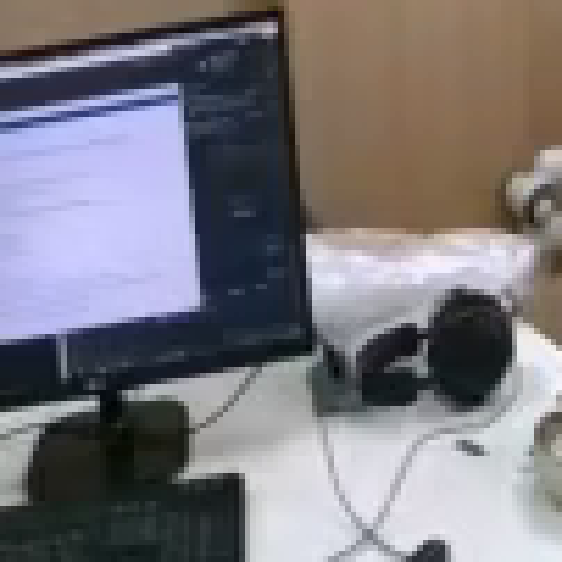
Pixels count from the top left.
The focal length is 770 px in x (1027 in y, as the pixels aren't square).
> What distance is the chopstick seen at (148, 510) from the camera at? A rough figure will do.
Can't see any chopstick
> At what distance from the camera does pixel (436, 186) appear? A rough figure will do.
Roughly 2664 mm
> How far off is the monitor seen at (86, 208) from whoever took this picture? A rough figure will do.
Roughly 920 mm
